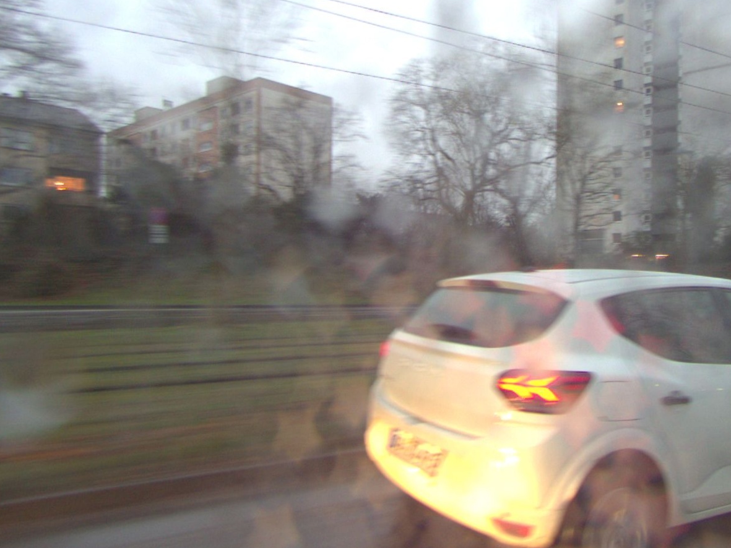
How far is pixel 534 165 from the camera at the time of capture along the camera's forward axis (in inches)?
1350

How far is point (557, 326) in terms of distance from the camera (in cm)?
274

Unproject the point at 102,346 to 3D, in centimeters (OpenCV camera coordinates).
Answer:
(-434, 115, 1055)

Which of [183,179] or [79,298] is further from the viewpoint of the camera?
[183,179]

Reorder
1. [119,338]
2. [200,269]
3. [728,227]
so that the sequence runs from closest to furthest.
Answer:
[119,338] < [200,269] < [728,227]

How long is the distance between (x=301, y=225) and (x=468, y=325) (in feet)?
94.6

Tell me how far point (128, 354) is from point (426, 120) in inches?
238

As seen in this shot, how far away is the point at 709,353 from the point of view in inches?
125

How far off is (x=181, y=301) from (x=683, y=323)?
2123 cm

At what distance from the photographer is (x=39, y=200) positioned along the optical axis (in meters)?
26.5

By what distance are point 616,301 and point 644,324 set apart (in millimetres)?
199

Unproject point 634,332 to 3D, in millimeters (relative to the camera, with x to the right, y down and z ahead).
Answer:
(1380, 288, 3015)

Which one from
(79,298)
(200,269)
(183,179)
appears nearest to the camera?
(79,298)

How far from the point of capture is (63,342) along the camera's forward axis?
427 inches

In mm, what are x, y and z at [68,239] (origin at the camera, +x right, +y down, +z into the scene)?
(-11892, -1368, 25695)

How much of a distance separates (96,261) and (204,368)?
19435 mm

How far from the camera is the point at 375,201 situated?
31.8 m

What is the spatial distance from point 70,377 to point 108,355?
179cm

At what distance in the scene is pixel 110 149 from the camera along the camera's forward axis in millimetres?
28415

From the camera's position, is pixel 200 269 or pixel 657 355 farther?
pixel 200 269

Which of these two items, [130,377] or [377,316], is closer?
[377,316]

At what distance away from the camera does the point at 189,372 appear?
7983 millimetres

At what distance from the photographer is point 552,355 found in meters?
2.68
